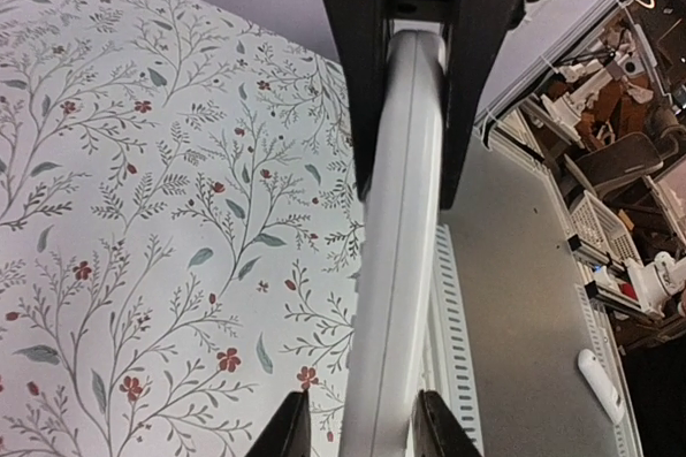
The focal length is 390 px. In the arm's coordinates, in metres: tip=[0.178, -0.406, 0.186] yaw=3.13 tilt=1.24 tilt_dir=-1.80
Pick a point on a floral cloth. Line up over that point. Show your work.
Floral cloth: pixel (180, 225)
Going straight down, the gripper lands at: (363, 410)
Gap right in the image ~ -0.059 m
Gap up in the image ~ 0.162 m
Image right, in the arm's axes = (cos(yaw), sin(yaw)) = (cos(3.13), sin(3.13)) = (-1.000, 0.012)
Image up, in the arm's axes = (-sin(yaw), cos(yaw)) = (-0.012, -1.000)
Move = gap right * image right + gap up * image up = -0.059 * (-1.000, 0.012) + 0.162 * (-0.012, -1.000) = (0.057, -0.163) m
Goal = tip + move = (0.178, -0.406) + (0.057, -0.163) = (0.235, -0.569) m
Distance to move = sqrt(0.057**2 + (-0.163)**2) = 0.173 m
Lined up before the move (within 0.02 m)? 0.173 >= 0.02, so no
